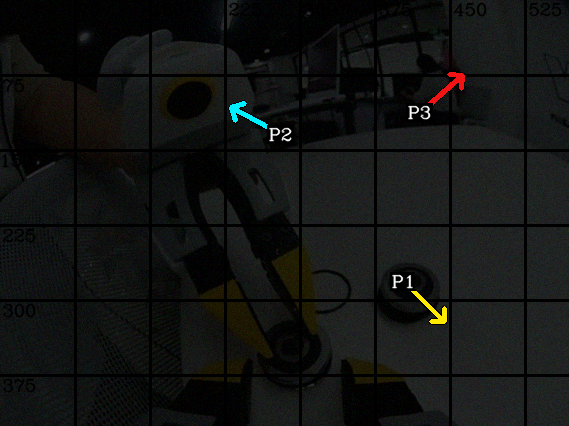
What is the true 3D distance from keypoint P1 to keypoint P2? 18.7 centimeters
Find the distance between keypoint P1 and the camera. 11.8 centimeters
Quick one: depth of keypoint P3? 150.7 centimeters
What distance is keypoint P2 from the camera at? 11.8 centimeters
